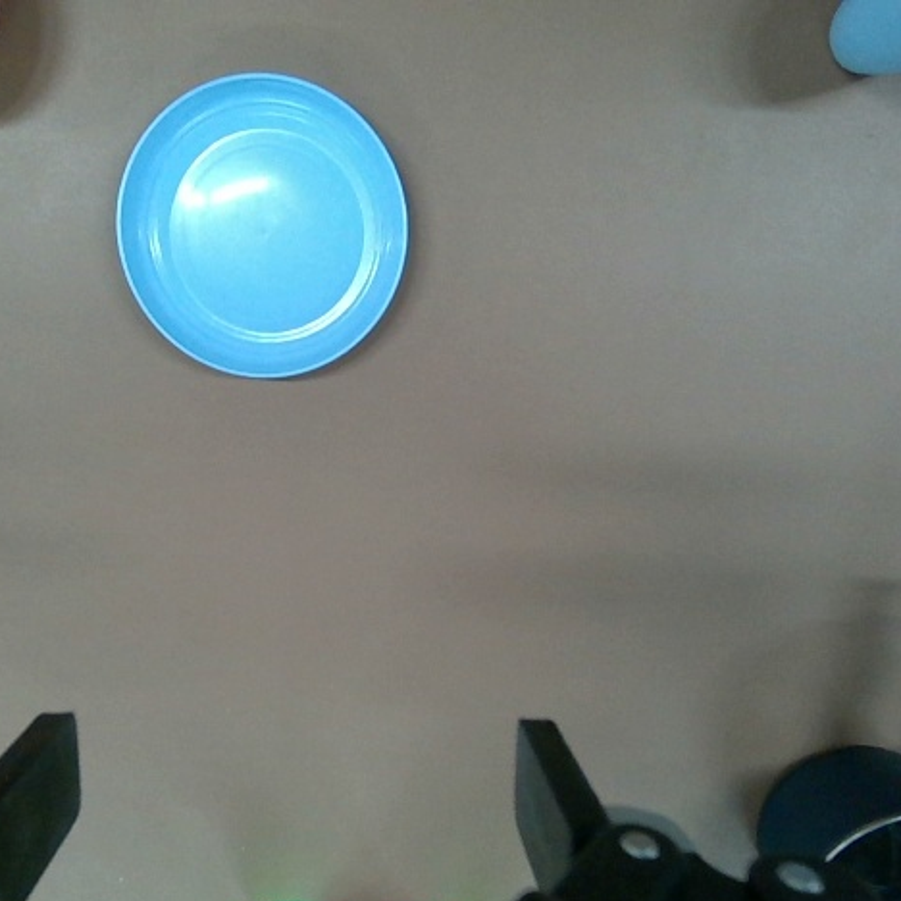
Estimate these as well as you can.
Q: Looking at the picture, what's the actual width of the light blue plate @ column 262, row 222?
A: 20.0 cm
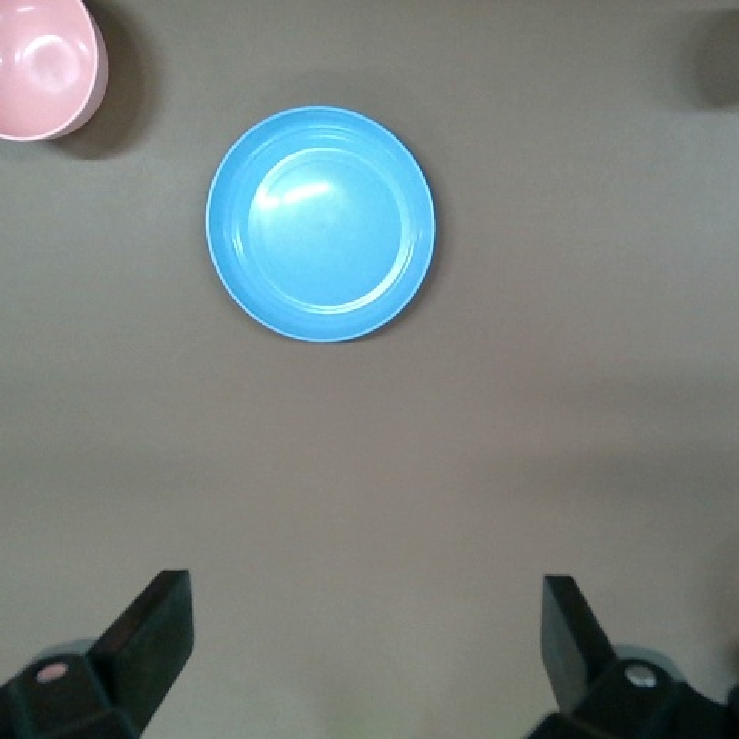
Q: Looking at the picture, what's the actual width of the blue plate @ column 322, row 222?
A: 20.1 cm
